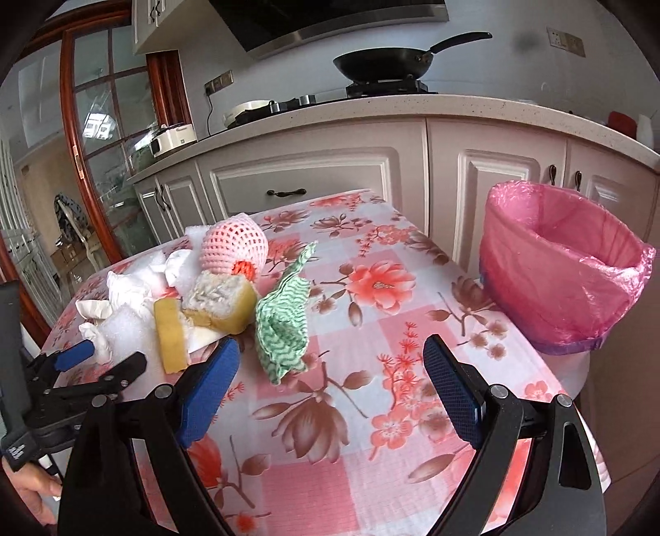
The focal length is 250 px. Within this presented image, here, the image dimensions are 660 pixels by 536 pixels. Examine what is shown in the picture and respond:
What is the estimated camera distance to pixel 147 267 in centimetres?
29.8

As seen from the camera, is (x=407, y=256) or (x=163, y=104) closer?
(x=407, y=256)

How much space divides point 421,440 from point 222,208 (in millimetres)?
875

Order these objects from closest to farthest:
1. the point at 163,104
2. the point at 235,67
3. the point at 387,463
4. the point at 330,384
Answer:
the point at 387,463 < the point at 330,384 < the point at 235,67 < the point at 163,104

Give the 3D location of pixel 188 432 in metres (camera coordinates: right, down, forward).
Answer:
(-0.046, 0.051, 0.060)

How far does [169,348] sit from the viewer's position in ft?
0.588

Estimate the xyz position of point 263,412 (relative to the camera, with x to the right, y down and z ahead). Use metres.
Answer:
(-0.052, 0.106, 0.166)

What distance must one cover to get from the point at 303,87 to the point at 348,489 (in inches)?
50.79

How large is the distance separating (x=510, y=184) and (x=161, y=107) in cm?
191.9

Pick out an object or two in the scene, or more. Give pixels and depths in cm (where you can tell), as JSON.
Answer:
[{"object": "green cloth", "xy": [284, 325], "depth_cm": 17.8}, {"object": "desk", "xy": [371, 391], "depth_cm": 17.0}, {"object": "pink-lined bin", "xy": [565, 264]}]

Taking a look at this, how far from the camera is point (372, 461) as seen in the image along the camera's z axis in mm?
127

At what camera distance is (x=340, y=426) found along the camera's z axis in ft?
0.498

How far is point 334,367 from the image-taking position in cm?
19.3

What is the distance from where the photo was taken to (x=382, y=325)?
221 millimetres

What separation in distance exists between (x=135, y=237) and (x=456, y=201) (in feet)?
5.877

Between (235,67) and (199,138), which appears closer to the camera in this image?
(235,67)

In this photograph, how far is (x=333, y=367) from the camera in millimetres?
194

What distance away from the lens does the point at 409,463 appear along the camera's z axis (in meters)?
0.120
